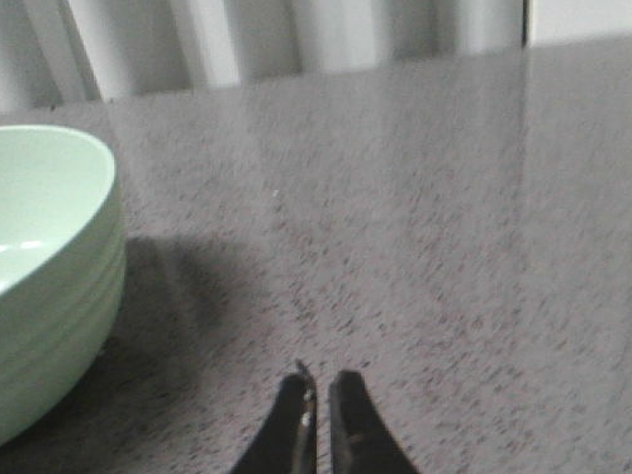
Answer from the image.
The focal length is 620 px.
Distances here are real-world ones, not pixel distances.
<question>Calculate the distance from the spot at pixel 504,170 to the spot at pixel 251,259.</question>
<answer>About 17.5 cm, straight-line.</answer>
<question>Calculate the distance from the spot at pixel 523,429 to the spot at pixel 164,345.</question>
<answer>About 17.2 cm, straight-line.</answer>
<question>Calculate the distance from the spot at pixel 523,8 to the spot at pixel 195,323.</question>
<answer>About 46.5 cm, straight-line.</answer>
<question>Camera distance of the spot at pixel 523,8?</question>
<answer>Around 60.1 cm.</answer>
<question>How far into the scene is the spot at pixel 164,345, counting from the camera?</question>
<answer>Close to 30.9 cm.</answer>
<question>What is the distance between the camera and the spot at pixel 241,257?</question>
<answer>36.5 cm, roughly.</answer>
